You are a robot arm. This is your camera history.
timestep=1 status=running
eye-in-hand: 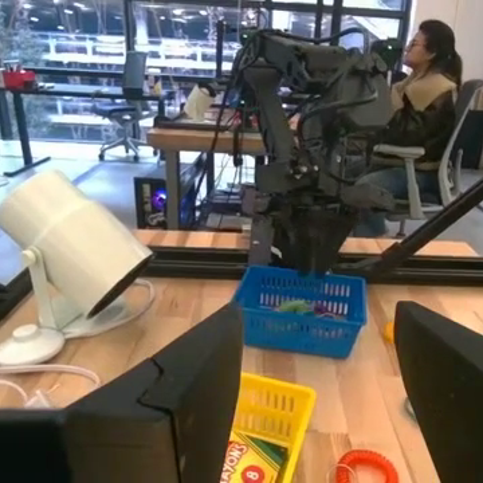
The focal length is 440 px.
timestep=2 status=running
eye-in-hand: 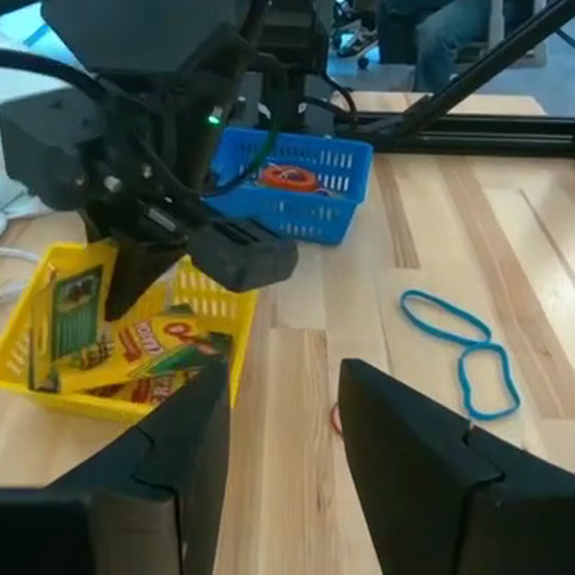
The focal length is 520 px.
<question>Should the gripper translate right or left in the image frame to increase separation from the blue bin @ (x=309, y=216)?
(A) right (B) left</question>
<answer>B</answer>
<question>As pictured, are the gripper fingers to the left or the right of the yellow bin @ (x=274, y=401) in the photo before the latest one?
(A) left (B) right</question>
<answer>B</answer>
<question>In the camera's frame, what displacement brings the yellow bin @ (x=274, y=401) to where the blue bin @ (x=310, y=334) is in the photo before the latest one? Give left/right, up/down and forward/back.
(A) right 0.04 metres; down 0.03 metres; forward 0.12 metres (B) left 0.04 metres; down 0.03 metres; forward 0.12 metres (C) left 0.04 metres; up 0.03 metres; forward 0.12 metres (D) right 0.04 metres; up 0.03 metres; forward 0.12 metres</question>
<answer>D</answer>
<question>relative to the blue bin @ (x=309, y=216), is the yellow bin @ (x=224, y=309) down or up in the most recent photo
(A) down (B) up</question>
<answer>A</answer>
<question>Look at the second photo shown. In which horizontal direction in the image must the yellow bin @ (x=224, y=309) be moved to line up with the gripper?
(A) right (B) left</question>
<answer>A</answer>
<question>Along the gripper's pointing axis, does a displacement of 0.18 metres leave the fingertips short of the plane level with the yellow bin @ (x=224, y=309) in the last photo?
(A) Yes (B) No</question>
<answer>A</answer>
